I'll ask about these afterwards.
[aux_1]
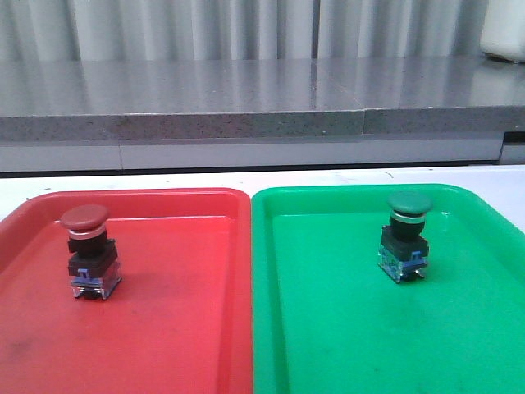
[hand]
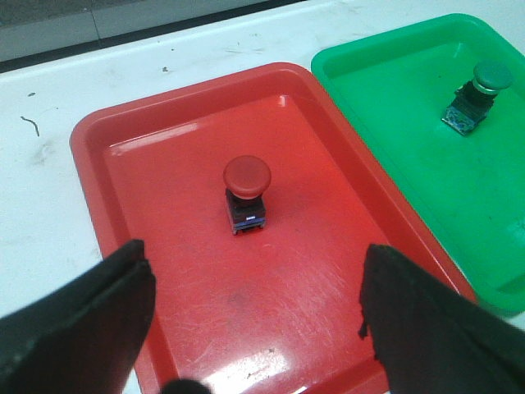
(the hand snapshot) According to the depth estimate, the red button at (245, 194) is 31.0 centimeters from the camera.
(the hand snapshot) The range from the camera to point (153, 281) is 10.5 centimeters.
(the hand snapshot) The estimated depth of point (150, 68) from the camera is 48.3 centimeters.
